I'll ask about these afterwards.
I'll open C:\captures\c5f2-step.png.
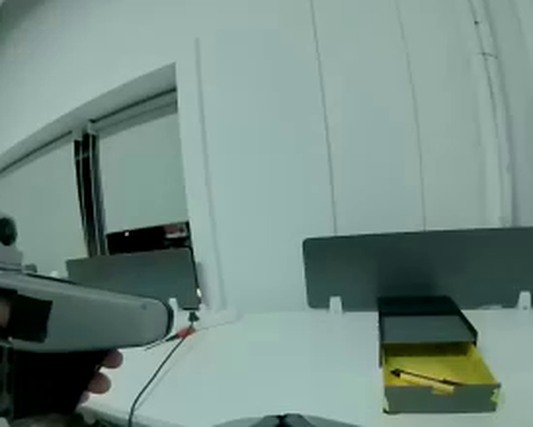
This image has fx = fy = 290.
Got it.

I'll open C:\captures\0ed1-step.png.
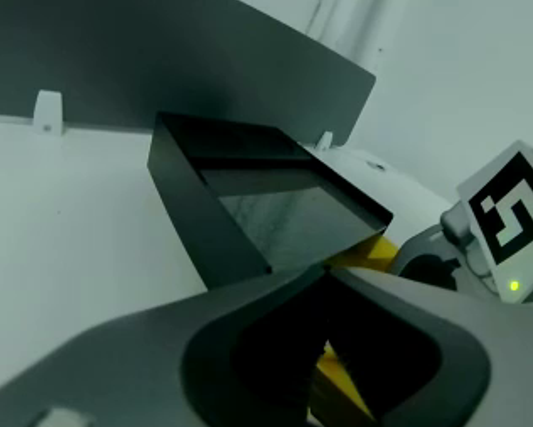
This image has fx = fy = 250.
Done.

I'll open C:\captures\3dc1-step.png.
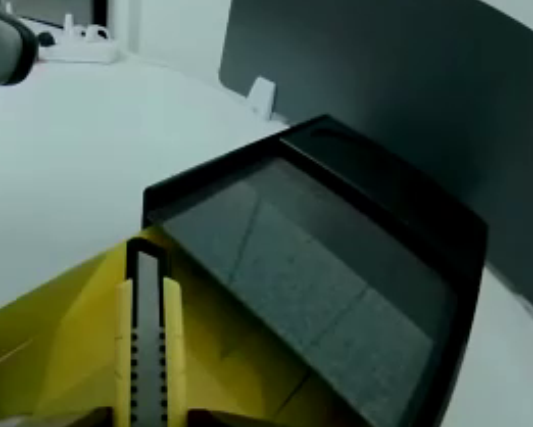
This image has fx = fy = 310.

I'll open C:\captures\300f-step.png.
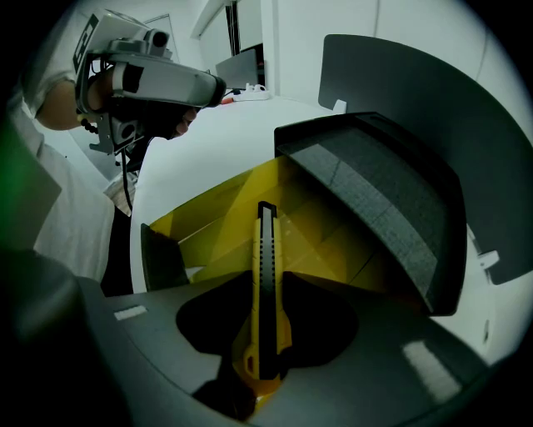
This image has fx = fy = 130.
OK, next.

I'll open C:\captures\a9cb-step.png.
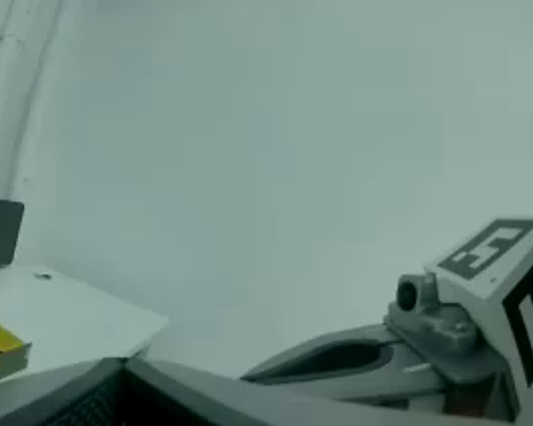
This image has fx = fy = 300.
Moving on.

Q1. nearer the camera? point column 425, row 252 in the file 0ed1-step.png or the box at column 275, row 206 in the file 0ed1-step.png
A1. point column 425, row 252 in the file 0ed1-step.png

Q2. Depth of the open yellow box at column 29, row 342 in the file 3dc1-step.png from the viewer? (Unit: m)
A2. 0.14

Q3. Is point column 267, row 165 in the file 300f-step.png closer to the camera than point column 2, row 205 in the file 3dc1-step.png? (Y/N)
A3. Y

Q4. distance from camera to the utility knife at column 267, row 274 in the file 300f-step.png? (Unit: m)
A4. 0.11

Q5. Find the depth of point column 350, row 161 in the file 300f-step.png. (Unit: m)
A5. 0.11

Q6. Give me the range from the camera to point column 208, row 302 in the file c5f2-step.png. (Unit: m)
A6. 1.13

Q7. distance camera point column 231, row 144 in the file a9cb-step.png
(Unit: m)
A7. 1.06

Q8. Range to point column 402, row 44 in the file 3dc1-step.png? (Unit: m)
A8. 0.35

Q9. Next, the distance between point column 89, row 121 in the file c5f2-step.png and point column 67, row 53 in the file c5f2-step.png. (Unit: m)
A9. 0.42

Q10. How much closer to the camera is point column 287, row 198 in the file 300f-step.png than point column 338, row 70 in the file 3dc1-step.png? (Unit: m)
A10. 0.26

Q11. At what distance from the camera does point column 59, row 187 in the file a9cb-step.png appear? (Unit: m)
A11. 1.01

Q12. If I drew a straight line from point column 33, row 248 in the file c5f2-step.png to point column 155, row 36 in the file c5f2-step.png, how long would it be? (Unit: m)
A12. 1.61

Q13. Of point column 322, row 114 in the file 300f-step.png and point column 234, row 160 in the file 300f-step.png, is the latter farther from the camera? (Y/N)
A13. N

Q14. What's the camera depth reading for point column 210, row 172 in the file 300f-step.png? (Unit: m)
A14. 0.20

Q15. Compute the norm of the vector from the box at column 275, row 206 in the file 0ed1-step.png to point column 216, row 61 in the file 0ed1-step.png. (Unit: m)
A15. 0.27

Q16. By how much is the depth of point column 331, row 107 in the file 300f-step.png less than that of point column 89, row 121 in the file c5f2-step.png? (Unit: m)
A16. 1.25

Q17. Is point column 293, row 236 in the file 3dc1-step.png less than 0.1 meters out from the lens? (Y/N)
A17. N

